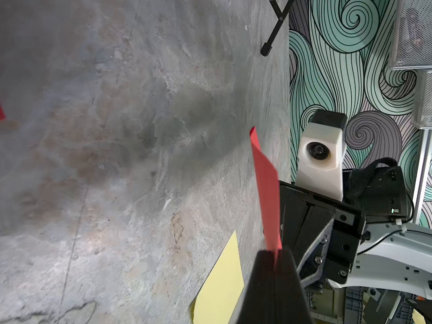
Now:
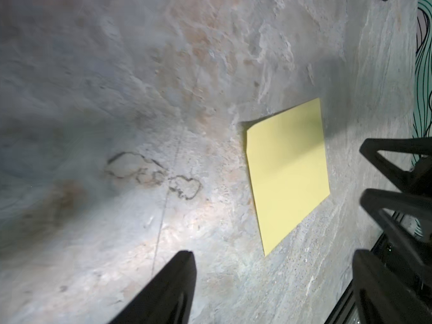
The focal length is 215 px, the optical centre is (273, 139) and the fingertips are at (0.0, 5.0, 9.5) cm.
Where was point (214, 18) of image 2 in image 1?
[101, 129]
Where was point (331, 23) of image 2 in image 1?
[221, 88]
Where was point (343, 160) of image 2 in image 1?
[238, 199]
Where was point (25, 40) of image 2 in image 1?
out of view
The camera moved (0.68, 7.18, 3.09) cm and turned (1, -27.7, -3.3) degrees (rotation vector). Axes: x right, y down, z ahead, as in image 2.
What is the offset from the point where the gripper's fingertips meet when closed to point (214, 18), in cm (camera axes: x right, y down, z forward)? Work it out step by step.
In image 1: (101, 129)
Lens distortion: small
With the camera's turn undone = (101, 129) rotated by (-1, 27.7, 3.3) degrees = (232, 129)
Parallax in y = 129 - 18 = 111 px
Pixels from centre = 129 - 139 = -10 px
Depth = (focal length * move down - pixels from centre * move ahead) / parallax = (215 * 7.18 - (-10) * 3.09) / 111 = (1543.7 - (-30.9)) / 111 = 1574.6 / 111 = 14.2 cm
Right of the camera: about -3.9 cm
Down from the camera: about -7.6 cm
From the fingertips = (right, down, depth) - fingertips = (-3.9, -7.6, 14.2) - (0.0, 5.0, 9.5) = (-3.9, -12.6, 4.7) cm
Would closing now pinch that exact spot? no
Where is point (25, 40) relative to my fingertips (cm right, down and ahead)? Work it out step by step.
In image 1: out of view, so can't triangulate
Estimated depth: about 9.0 cm
Right of the camera: about -10.5 cm
Down from the camera: about -3.9 cm
From the fingertips = (right, down, depth) - fingertips = (-10.5, -3.9, 9.0) - (0.0, 5.0, 9.5) = (-10.5, -8.9, -0.5) cm
Would closing now pinch that exact spot? no
